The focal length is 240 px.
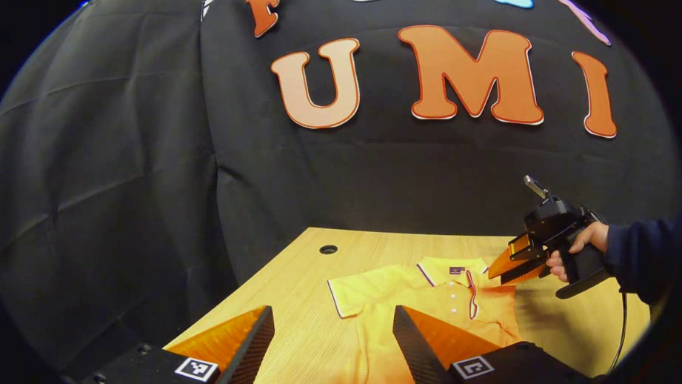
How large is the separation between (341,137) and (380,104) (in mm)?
162

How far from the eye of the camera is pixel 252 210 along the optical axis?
2.657ft

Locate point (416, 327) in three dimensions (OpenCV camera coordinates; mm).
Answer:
(46, 88, 113)

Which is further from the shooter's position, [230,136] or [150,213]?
[230,136]

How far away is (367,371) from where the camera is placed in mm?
270

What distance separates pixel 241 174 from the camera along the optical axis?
0.787m

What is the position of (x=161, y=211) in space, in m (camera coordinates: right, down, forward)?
(-0.555, 0.058, 0.577)

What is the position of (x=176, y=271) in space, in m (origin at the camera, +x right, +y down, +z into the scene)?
(-0.535, 0.286, 0.595)

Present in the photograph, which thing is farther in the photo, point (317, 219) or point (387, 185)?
point (317, 219)

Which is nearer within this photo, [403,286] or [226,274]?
[403,286]

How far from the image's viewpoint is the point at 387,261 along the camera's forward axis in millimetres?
600

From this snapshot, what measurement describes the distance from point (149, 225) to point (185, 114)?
1.454 ft

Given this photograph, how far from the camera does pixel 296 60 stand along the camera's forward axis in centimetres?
64.9

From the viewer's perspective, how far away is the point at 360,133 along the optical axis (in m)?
0.668

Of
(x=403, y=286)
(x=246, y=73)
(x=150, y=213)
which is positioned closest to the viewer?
(x=403, y=286)

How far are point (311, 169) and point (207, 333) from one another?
0.695 meters

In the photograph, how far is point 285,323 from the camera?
15.79 inches

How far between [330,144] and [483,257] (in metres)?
0.580

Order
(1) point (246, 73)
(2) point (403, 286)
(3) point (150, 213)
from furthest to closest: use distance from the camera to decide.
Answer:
(1) point (246, 73)
(3) point (150, 213)
(2) point (403, 286)

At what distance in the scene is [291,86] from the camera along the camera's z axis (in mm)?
685

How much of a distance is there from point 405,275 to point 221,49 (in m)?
1.060

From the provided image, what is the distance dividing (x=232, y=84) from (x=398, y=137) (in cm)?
61.8

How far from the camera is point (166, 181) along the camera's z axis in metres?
0.599
